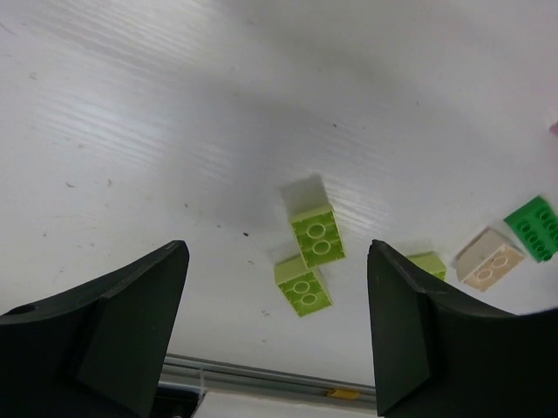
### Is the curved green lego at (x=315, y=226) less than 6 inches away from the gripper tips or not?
yes

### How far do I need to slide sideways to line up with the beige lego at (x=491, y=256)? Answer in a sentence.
Centering the tool tip on the beige lego at (x=491, y=256) calls for a sideways translation of 6.9 inches right.

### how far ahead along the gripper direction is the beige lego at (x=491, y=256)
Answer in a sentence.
The beige lego at (x=491, y=256) lies ahead of the gripper tips, along the gripper axis, by 2.6 inches.

